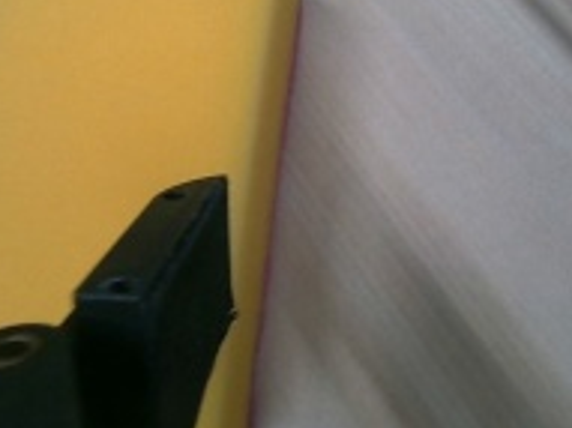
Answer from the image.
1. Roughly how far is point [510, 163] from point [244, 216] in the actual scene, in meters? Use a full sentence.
A straight line from point [510, 163] to point [244, 216] would be 0.062 metres long.
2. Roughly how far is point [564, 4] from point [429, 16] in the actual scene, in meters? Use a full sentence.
A straight line from point [564, 4] to point [429, 16] would be 0.032 metres long.
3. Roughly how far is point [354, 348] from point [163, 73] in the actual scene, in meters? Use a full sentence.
A straight line from point [354, 348] to point [163, 73] would be 0.071 metres long.
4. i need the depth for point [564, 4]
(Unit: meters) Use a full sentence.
The estimated depth of point [564, 4] from the camera is 0.148 metres.
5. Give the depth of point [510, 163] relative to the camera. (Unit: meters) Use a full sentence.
The image puts point [510, 163] at a depth of 0.144 metres.
